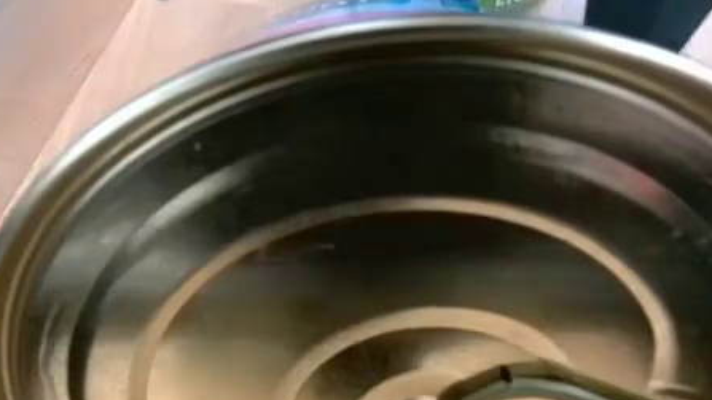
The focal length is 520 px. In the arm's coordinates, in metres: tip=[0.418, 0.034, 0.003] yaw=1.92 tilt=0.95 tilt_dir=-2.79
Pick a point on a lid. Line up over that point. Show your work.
Lid: at (421, 204)
Where the gripper would land: (361, 292)
Gap right in the image ≈ 0.004 m
Gap up in the image ≈ -0.010 m, after correcting for the viewing angle (in raw pixels, the point is above the landing spot)
Image right, in the arm's axes = (cos(yaw), sin(yaw)) = (cos(1.92), sin(1.92)) = (-0.342, 0.940)
Image up, in the arm's axes = (-sin(yaw), cos(yaw)) = (-0.940, -0.342)
Move = gap right × image right + gap up × image up = 0.004 × (-0.342, 0.940) + (-0.010) × (-0.940, -0.342) = (0.008, 0.007) m
New position = tip + move = (0.418, 0.034) + (0.008, 0.007) = (0.426, 0.041) m
Length of the move = √(0.008² + 0.007²) = 0.011 m
Lined up to begin with (within 0.02 m)? 0.011 < 0.02, so yes
